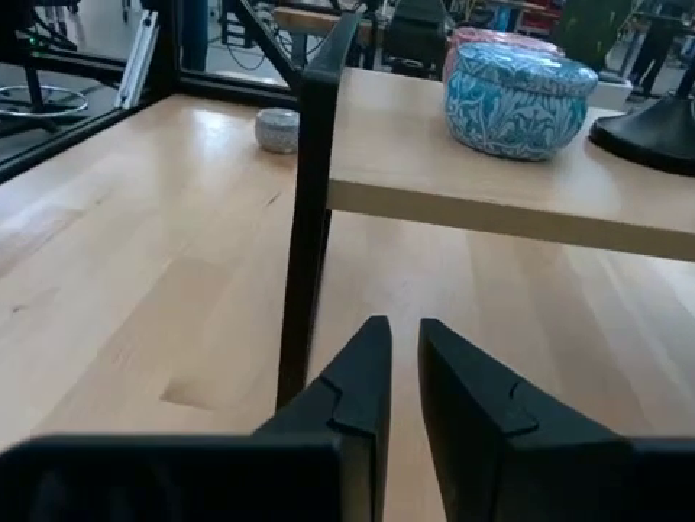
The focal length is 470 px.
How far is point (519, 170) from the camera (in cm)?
19.1
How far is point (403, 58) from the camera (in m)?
0.663
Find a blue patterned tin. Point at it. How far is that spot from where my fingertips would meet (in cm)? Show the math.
Where the fingertips would meet: pixel (410, 340), depth ≈ 10.9 cm
Blue patterned tin: pixel (516, 103), depth ≈ 18.7 cm
Ahead = object depth - fingertip depth = 18.7 - 10.9 = 7.8 cm
Right of the fingertips ≈ 5.0 cm
Down from the fingertips ≈ -8.1 cm
Total distance = √(ahead² + right² + down²) = √(7.8² + 5.0² + (-8.1)²) = 12.3 cm
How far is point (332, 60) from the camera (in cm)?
15.1
